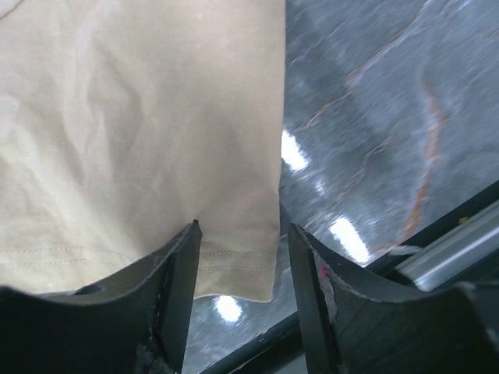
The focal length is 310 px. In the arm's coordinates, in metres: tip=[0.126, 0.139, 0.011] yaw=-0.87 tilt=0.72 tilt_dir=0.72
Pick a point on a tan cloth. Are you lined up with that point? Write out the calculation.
Tan cloth: at (141, 107)
Going straight down, the gripper lands at: (244, 228)
Gap right in the picture ≈ -0.048 m
Gap up in the picture ≈ 0.059 m
Picture right, in the arm's axes = (cos(yaw), sin(yaw)) = (cos(-0.87), sin(-0.87)) = (0.645, -0.764)
Picture up, in the arm's axes = (-sin(yaw), cos(yaw)) = (0.764, 0.645)
Move = gap right × picture right + gap up × picture up = -0.048 × (0.645, -0.764) + 0.059 × (0.764, 0.645) = (0.014, 0.075) m
New position = tip + move = (0.126, 0.139) + (0.014, 0.075) = (0.140, 0.214) m
Distance to move = √(0.014² + 0.075²) = 0.076 m
Lined up (within 0.02 m)? 0.076 ≥ 0.02, so no
